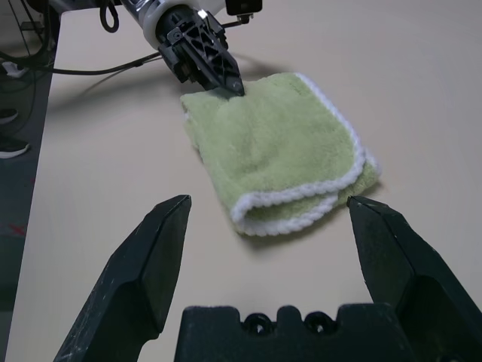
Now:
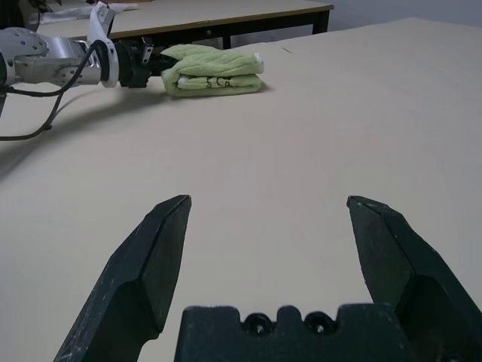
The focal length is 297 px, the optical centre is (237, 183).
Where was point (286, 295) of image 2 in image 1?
[330, 228]
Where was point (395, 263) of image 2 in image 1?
on the gripper
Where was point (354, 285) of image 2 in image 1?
hidden
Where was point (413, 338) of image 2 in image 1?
on the gripper
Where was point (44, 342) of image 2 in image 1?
[103, 243]
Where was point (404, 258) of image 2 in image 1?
on the gripper
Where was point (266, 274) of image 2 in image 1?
[311, 207]
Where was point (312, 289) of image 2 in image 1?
hidden
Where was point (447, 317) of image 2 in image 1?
on the gripper
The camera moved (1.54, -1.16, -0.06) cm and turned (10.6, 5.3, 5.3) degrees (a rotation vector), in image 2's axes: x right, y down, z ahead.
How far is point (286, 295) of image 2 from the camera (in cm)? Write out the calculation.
Match in image 1: (330, 228)
Lens distortion: small
Corrected for the turn = (330, 228) rotated by (-10.6, -5.3, -5.3) degrees = (310, 277)
Disparity in x = 310 - 286 = 24 px
Pixels from centre = 310 - 237 = 73 px
Depth = (focal length * move right - pixels from centre * move ahead) / disparity = (297 * 1.54 - 73 * (-0.06)) / 24 = (457.38 - (-4.38)) / 24 = 461.76 / 24 = 19.2 cm
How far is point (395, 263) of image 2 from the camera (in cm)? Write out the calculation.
Match in image 1: it moves with the camera, so can't triangulate
Depth by eye ~ 8.4 cm
